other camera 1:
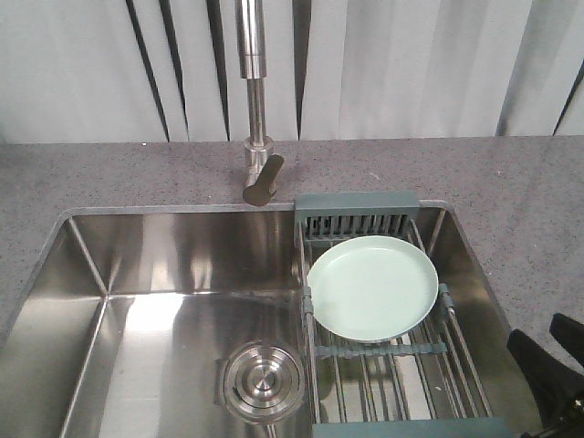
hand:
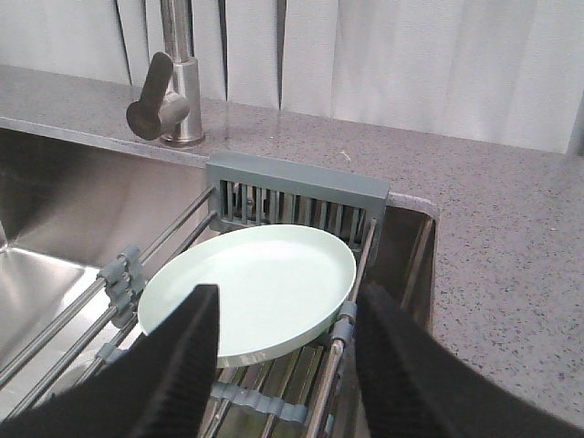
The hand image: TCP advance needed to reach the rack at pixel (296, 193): 33 cm
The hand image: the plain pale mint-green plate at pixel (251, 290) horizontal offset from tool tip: 3 cm to the left
